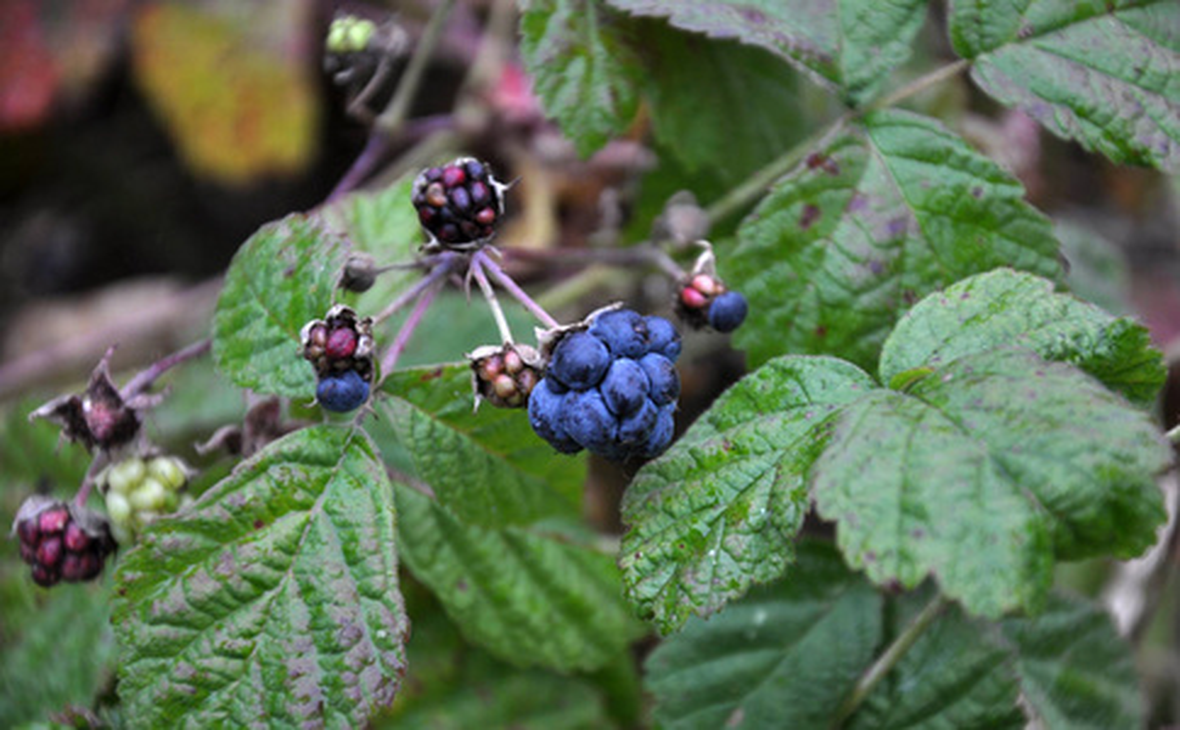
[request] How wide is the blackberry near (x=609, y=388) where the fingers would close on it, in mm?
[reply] 15
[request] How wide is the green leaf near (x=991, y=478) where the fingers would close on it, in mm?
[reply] 31
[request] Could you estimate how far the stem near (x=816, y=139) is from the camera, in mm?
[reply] 204
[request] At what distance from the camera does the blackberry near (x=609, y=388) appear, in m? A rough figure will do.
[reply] 0.15
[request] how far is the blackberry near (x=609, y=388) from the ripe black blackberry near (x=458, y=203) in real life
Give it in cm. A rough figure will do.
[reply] 3
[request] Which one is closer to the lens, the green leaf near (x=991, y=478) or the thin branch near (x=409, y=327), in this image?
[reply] green leaf
